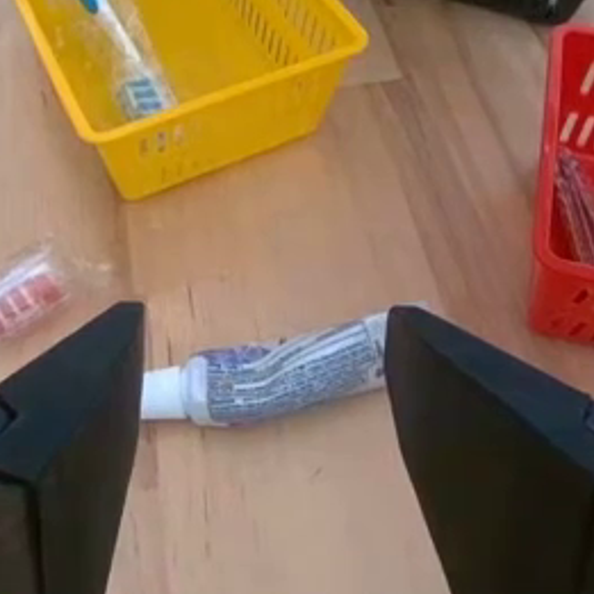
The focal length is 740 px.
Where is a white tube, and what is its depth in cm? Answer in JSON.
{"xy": [274, 372], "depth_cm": 23.9}
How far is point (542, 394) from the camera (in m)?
0.076
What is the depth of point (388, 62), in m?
0.350
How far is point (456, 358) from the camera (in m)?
0.085
